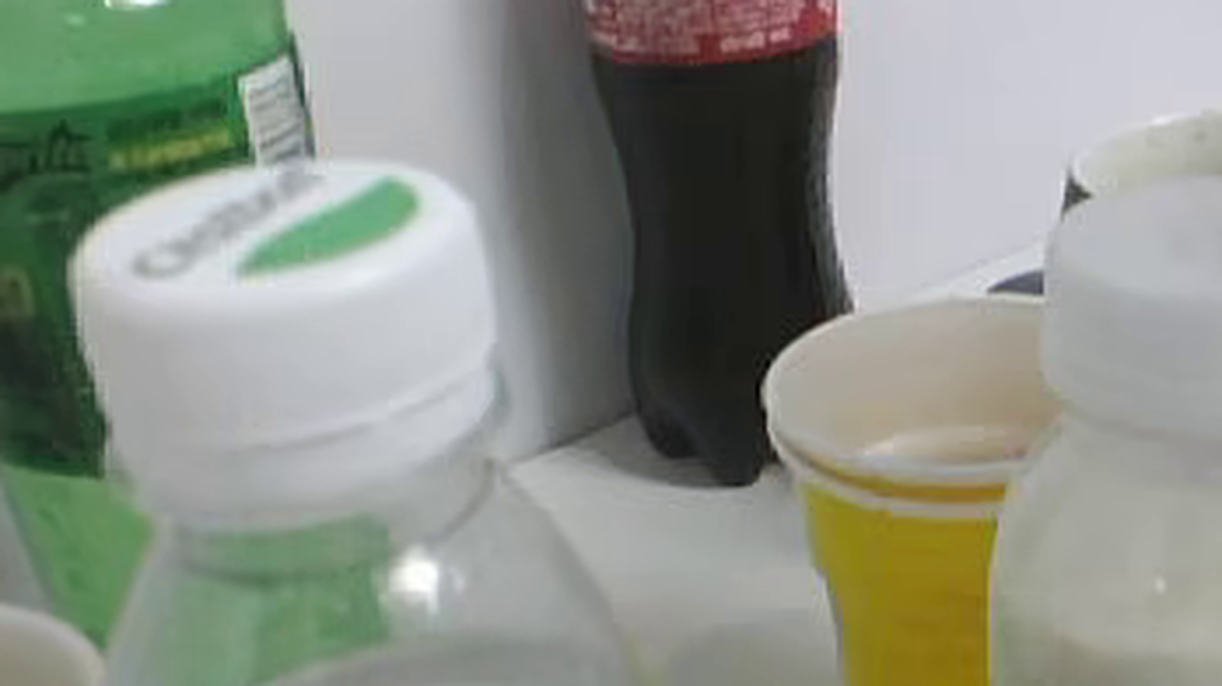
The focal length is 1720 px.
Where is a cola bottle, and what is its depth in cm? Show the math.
Location: (705, 75)
Endpoints: (592, 56), (837, 40)
Size in the image = √((837 − 592)² + (56 − 40)²) = 246 px
True size ≈ 5.8 cm
Depth = focal length × true size / size in the image = 1720 × 5.8 / 246 = 40.6 cm
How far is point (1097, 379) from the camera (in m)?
0.193
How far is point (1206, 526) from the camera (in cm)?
19.5
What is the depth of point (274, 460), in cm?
13.1
